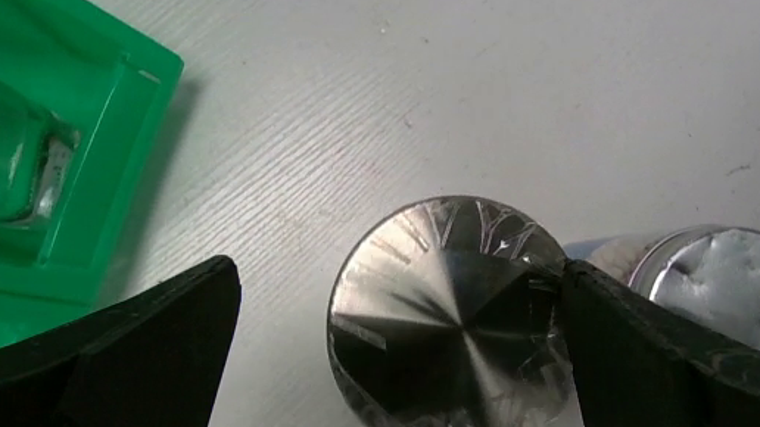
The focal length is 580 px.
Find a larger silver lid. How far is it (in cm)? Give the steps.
Location: (449, 362)
Endpoints: (328, 336), (555, 324)
Apparent size = √((555 - 328)² + (336 - 324)²) = 227 px
Physical size ≈ 5.8 cm
Depth = focal length × physical size / apparent size = 580 × 5.8 / 227 = 14.8 cm
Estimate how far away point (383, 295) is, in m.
0.147
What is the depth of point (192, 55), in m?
0.300
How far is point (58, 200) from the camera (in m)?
0.243
